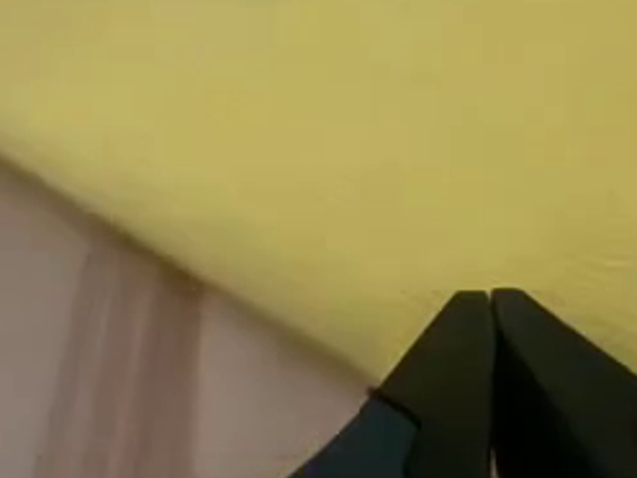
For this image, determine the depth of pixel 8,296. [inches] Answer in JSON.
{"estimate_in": 6.1}
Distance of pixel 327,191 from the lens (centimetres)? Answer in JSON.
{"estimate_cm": 14.7}
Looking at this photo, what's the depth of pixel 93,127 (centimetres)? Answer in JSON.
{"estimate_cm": 16.7}
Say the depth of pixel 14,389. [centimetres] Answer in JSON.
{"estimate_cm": 14.4}
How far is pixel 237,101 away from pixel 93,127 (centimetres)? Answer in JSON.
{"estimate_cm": 2.9}
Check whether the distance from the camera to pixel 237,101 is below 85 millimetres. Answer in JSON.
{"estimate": false}
